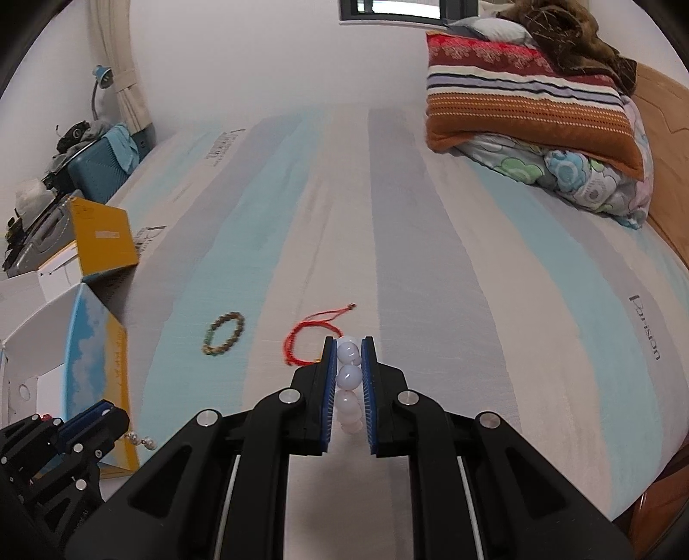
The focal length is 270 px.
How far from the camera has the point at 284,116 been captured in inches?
35.35

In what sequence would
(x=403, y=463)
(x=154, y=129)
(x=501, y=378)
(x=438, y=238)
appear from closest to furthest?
(x=403, y=463), (x=501, y=378), (x=438, y=238), (x=154, y=129)

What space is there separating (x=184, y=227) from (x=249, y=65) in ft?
2.664

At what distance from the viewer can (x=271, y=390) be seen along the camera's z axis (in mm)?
257

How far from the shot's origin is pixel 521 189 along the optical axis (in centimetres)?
57.0

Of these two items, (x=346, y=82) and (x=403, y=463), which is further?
(x=346, y=82)

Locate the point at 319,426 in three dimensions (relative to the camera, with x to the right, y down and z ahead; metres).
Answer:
(-0.009, 0.043, 0.070)

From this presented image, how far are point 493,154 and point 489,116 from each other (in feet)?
0.386

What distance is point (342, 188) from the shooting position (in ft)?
1.813

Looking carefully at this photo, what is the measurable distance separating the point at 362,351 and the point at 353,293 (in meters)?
0.233

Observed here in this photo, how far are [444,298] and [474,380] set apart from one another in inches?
4.62

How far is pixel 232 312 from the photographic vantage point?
0.324 metres

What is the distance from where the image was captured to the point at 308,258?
39.8 cm

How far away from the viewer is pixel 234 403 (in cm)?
24.6

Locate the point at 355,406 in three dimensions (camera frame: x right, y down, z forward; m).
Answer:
(0.002, 0.059, 0.114)

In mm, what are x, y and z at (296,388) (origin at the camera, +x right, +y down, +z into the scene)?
(-19, 38, 87)

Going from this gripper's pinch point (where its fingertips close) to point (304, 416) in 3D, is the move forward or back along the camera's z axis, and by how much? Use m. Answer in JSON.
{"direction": "back", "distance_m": 0.056}

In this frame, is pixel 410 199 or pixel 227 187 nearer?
pixel 410 199

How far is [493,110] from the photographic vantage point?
51.1cm

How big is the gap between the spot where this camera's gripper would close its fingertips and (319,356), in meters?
0.166

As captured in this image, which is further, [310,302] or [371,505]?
[310,302]

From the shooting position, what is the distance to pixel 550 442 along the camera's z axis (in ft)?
0.622

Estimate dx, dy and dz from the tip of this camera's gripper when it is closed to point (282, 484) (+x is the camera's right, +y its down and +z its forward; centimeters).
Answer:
(-1.8, 1.3, -8.0)

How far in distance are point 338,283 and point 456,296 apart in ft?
0.527

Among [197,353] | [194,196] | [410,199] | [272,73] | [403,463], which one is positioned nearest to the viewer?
[403,463]

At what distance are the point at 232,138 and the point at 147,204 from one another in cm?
41.4

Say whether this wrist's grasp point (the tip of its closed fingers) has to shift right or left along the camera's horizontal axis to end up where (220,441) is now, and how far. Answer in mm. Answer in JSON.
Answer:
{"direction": "left", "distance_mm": 40}
